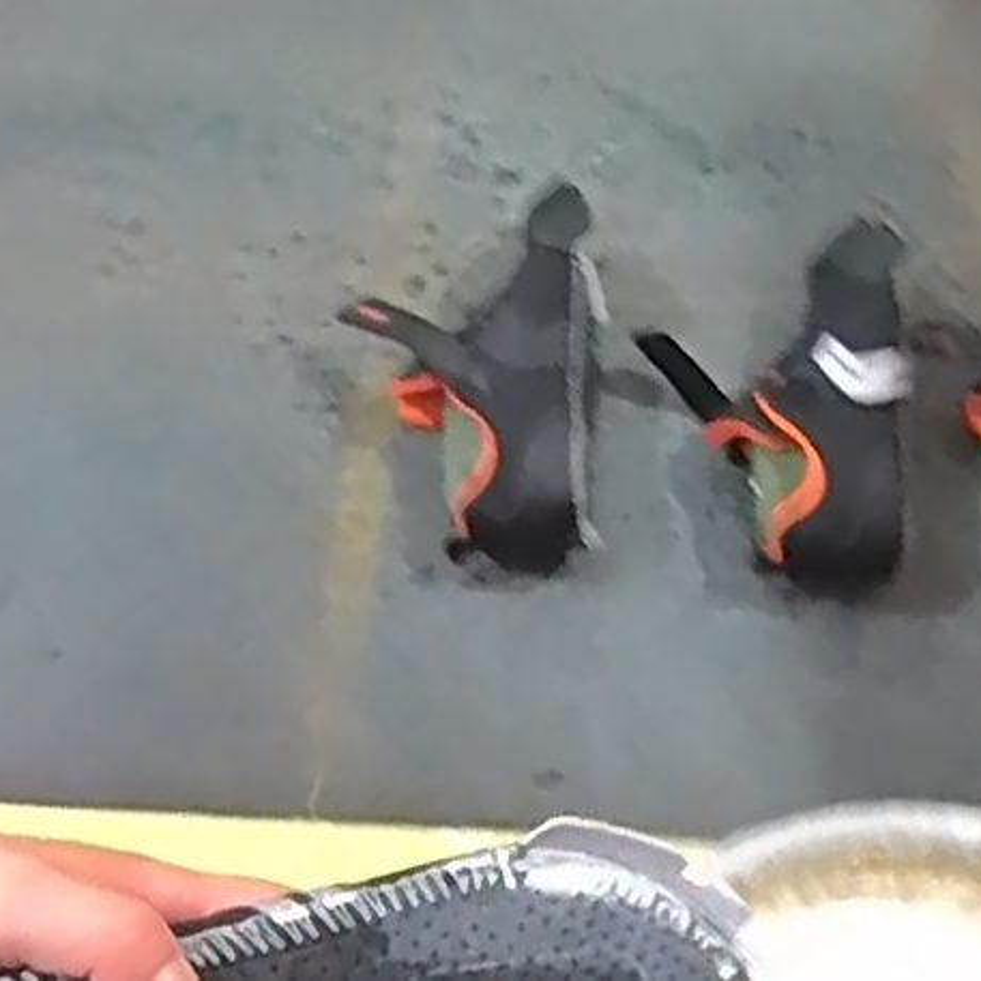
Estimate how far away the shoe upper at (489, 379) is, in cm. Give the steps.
Opposite edges: (553, 186), (553, 574)
Real span: about 22.4 cm
Apparent span = 574 - 186 = 388 px
Focal length: about 1340 px
Depth = focal length * real span / apparent span = 1340 * 22.4 / 388 = 77.4 cm
